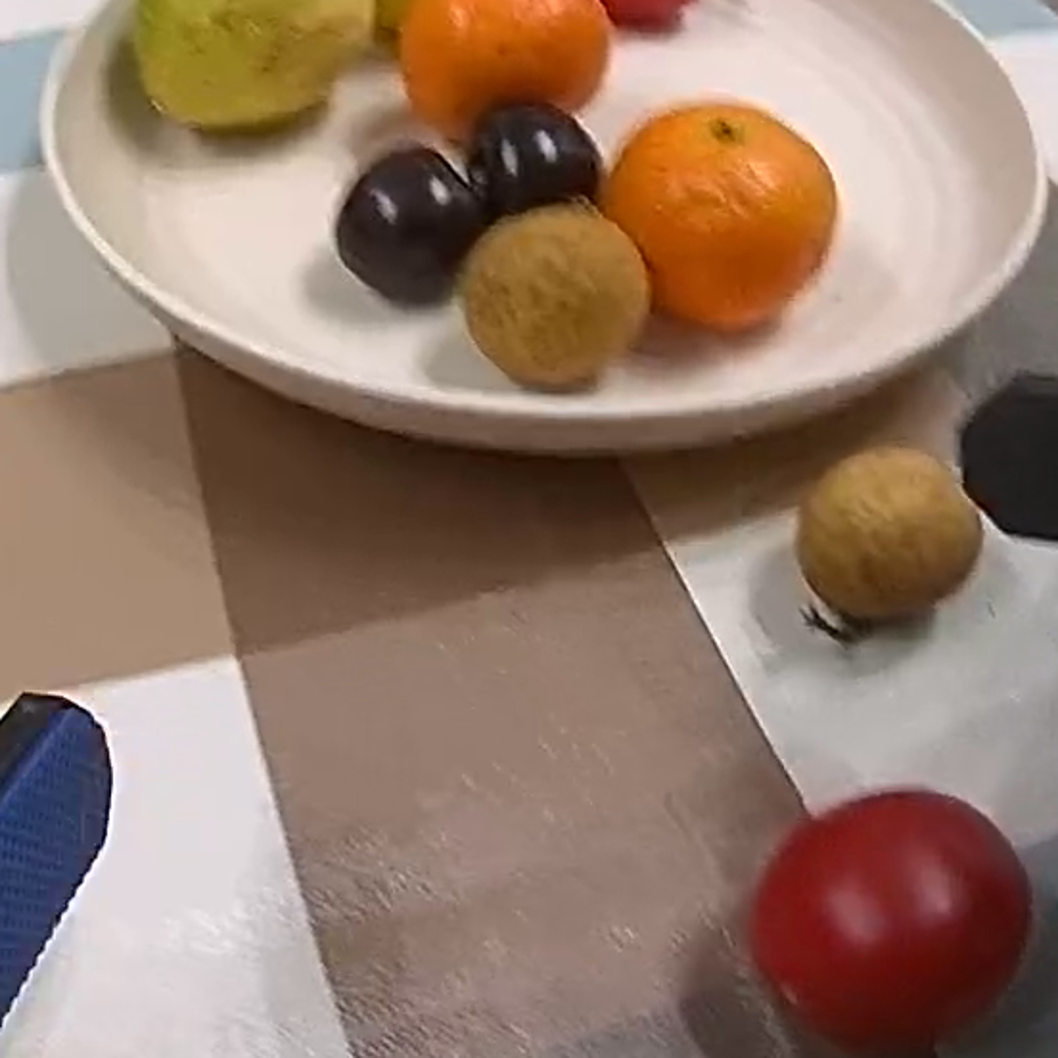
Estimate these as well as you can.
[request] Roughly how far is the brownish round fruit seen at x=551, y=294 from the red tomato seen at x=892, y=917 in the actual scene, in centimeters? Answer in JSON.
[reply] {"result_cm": 10.2}
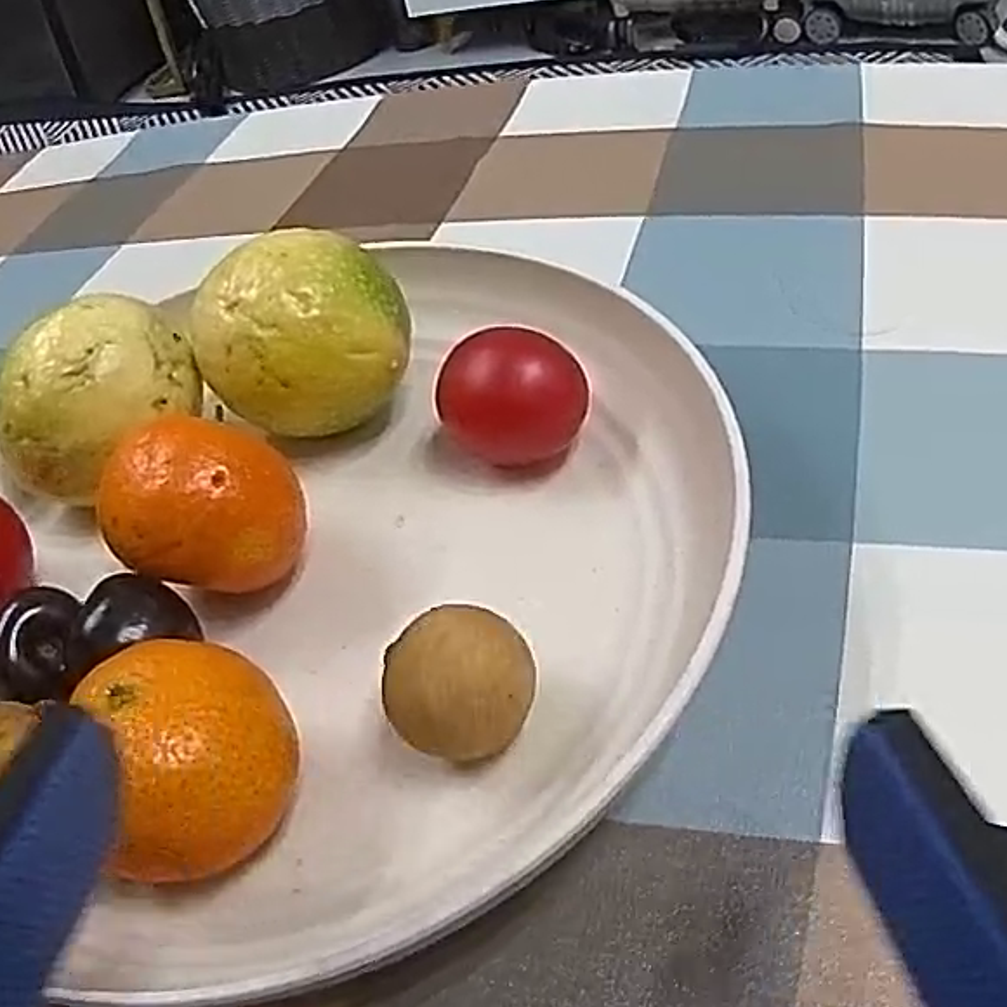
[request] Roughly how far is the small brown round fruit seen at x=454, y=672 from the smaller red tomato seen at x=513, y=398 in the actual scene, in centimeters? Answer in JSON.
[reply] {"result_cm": 6.9}
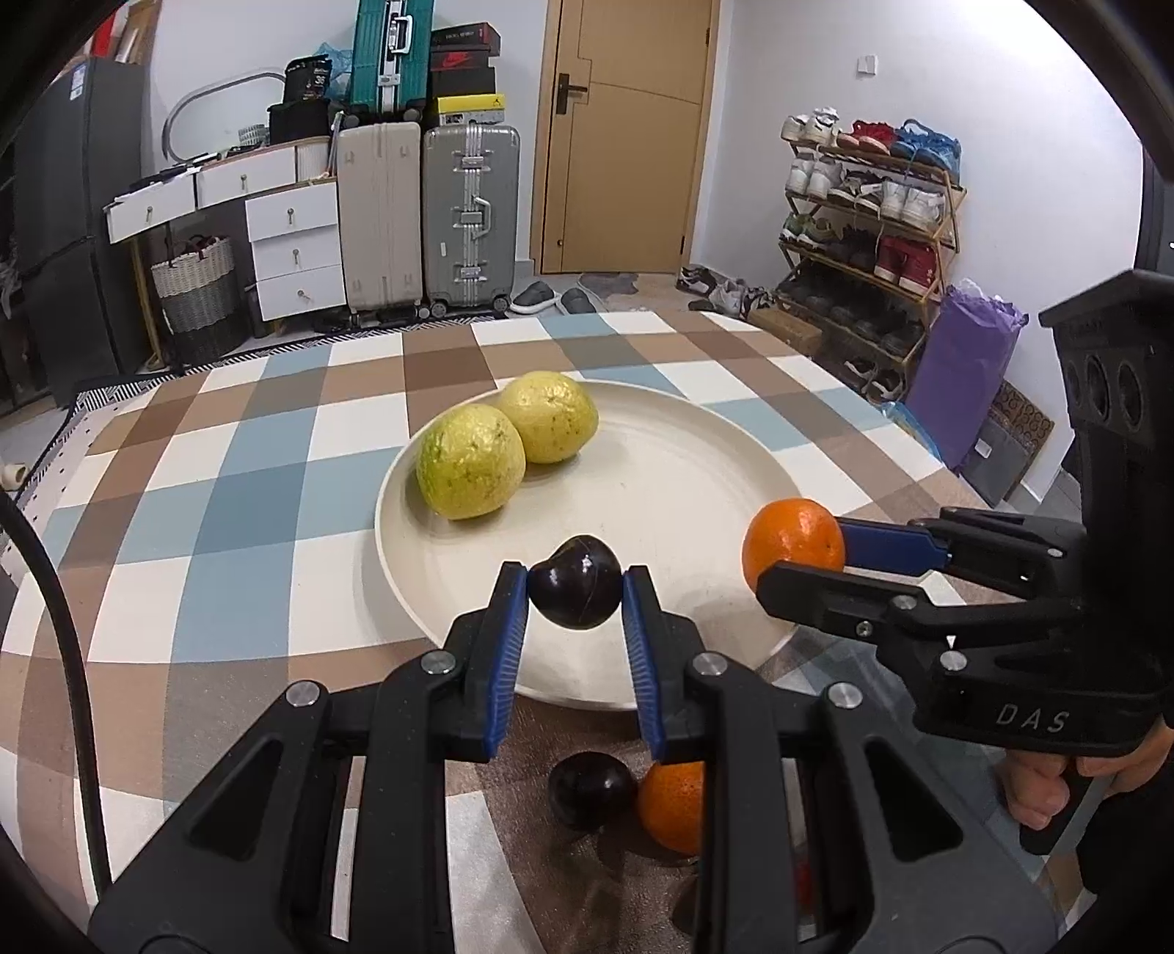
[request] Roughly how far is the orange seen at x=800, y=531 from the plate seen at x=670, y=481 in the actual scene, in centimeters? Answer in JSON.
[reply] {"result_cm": 10.8}
